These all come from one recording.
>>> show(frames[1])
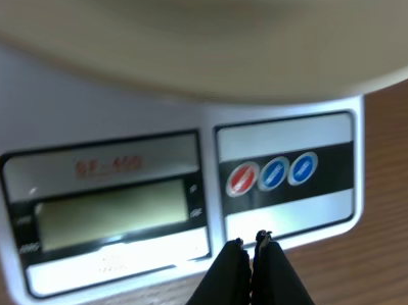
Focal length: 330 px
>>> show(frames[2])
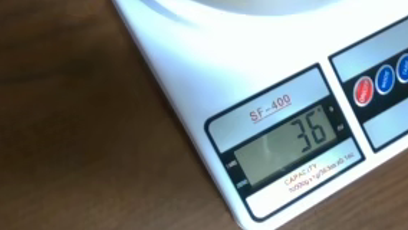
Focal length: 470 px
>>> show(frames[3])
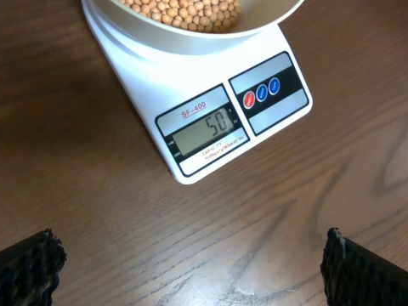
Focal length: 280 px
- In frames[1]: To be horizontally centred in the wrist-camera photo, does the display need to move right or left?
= right
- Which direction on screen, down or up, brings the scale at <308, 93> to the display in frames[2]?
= down
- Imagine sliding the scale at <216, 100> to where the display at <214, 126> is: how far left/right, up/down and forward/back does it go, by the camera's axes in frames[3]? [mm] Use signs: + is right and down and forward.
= (-1, 21, -1)
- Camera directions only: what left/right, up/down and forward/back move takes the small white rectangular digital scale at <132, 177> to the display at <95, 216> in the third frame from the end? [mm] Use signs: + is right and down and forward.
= (-13, 14, -3)
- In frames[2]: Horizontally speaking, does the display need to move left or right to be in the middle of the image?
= left
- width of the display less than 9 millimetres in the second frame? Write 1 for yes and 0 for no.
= 0
